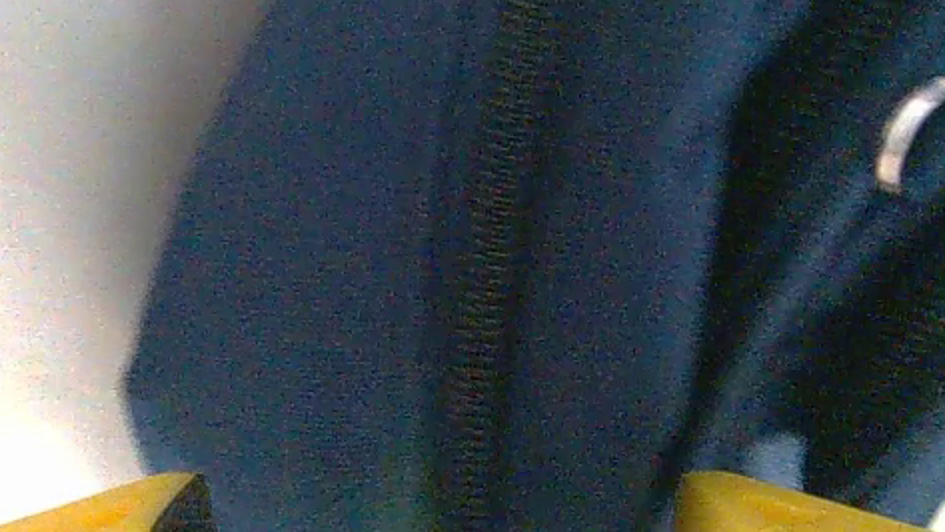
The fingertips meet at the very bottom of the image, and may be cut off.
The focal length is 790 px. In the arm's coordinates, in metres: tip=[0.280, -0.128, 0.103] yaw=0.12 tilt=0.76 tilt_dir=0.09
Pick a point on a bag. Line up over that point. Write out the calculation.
Bag: at (630, 161)
Going straight down, the gripper lands at: (406, 483)
Gap right in the picture ~ 0.023 m
Gap up in the picture ~ 0.041 m
Picture right, in the arm's axes = (cos(yaw), sin(yaw)) = (cos(0.12), sin(0.12)) = (0.993, 0.120)
Picture up, in the arm's axes = (-sin(yaw), cos(yaw)) = (-0.120, 0.993)
Move = gap right * picture right + gap up * picture up = 0.023 * (0.993, 0.120) + 0.041 * (-0.120, 0.993) = (0.018, 0.043) m
Target = tip + move = (0.280, -0.128) + (0.018, 0.043) = (0.298, -0.085) m
Length of the move = sqrt(0.018**2 + 0.043**2) = 0.047 m
Lined up before the move (within 0.02 m)? 0.047 >= 0.02, so no
